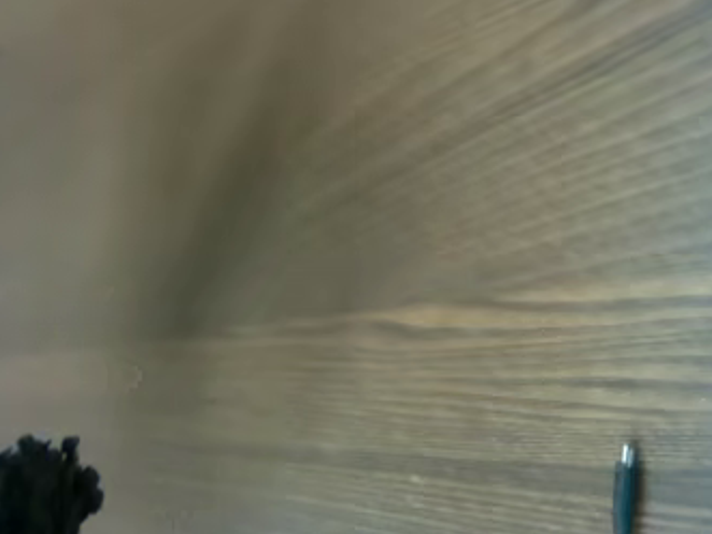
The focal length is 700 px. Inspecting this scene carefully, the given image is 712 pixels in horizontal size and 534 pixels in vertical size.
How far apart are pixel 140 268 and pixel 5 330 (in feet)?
1.003

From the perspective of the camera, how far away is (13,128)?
773 millimetres

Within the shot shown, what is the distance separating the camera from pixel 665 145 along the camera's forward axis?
257 mm

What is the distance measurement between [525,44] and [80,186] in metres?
0.469

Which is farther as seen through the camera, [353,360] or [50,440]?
[50,440]

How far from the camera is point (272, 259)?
437 millimetres

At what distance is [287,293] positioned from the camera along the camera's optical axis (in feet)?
1.398

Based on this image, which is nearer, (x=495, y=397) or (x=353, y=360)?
(x=495, y=397)

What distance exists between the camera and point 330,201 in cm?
39.8

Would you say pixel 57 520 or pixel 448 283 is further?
pixel 448 283

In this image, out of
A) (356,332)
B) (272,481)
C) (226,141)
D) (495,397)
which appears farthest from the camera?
(226,141)

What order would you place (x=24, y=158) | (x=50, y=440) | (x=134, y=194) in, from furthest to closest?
1. (x=24, y=158)
2. (x=50, y=440)
3. (x=134, y=194)

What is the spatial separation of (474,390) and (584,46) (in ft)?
0.529

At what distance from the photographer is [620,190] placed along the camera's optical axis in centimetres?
27.1

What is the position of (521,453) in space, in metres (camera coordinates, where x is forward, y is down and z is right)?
(0.305, 0.081, 0.073)

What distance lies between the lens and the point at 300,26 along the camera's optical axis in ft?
1.380

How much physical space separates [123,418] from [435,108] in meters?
0.378

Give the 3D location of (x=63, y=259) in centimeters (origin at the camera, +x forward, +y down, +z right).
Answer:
(66.8, -0.8, -26.7)

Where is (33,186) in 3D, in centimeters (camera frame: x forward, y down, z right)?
(72.6, -8.2, -32.2)

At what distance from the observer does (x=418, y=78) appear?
1.148ft

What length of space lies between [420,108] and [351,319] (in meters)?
0.119

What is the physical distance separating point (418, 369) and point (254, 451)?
0.150 metres

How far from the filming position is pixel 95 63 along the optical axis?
2.062 feet
